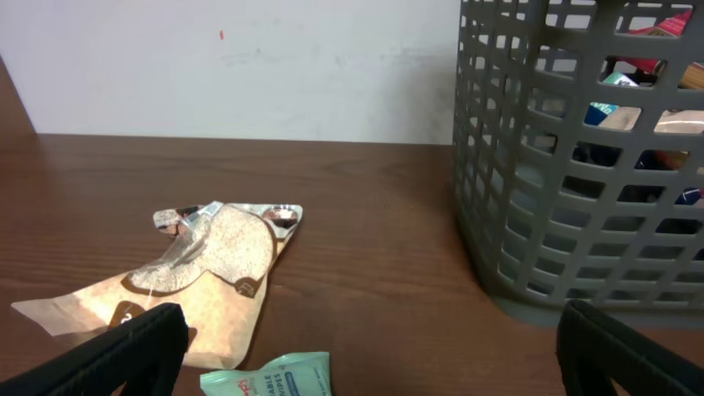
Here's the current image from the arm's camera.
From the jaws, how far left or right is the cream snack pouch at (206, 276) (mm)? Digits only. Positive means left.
+128
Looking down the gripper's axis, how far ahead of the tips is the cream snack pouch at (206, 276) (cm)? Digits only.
17.6
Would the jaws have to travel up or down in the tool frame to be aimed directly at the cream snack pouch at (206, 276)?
down
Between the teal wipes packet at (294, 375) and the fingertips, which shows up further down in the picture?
the teal wipes packet at (294, 375)
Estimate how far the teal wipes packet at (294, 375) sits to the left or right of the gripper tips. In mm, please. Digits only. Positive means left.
+38
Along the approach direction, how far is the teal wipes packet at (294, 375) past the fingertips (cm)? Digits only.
8.3
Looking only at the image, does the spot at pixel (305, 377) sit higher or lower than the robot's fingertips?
lower
